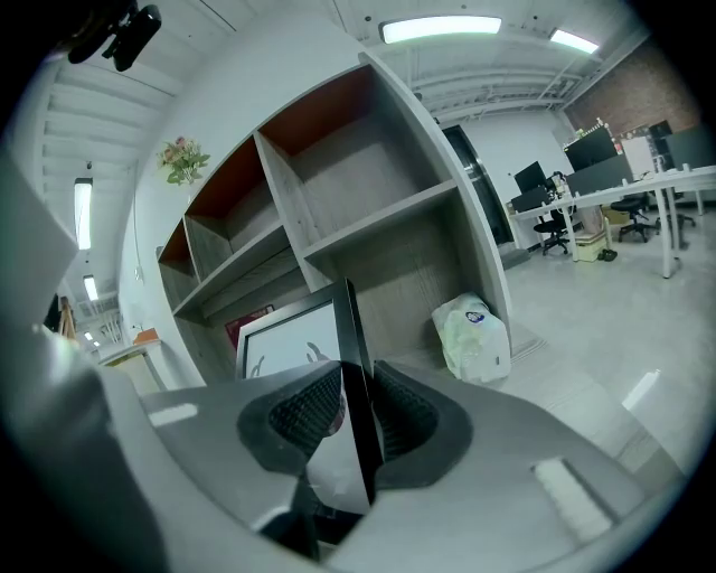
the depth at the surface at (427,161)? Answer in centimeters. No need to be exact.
roughly 24 centimeters
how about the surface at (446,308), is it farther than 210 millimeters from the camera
yes
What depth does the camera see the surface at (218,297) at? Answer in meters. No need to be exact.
roughly 0.48 meters
